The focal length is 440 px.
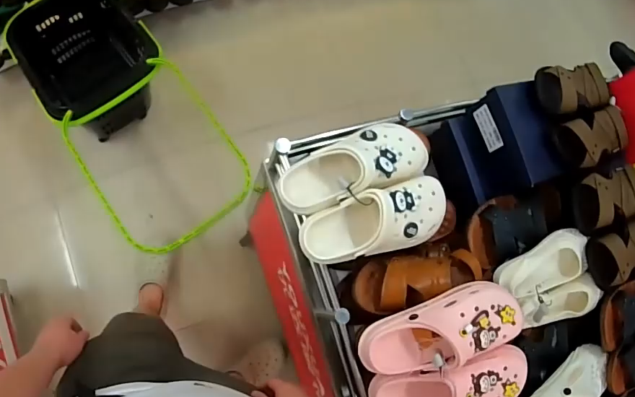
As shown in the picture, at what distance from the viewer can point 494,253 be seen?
0.741 m

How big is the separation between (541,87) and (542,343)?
46.8cm

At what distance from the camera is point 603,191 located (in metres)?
0.699

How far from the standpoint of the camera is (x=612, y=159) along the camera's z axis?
0.765m

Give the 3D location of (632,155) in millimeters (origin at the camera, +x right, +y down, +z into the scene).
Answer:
(703, -130, 793)

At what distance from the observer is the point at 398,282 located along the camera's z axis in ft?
2.297

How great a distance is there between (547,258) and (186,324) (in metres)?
1.168

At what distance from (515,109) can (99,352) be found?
819mm

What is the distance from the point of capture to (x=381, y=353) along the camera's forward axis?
64.8cm

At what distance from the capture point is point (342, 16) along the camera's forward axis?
1.920 m

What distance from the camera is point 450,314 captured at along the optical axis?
24.46 inches

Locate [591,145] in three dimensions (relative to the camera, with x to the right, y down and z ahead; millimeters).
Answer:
(519, -122, 713)

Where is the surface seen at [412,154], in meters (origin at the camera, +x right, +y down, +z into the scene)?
(0.153, -0.073, 0.700)

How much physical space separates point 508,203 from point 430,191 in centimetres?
21.9

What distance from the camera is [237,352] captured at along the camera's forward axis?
140.4 centimetres

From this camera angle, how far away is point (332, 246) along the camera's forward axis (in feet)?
2.258
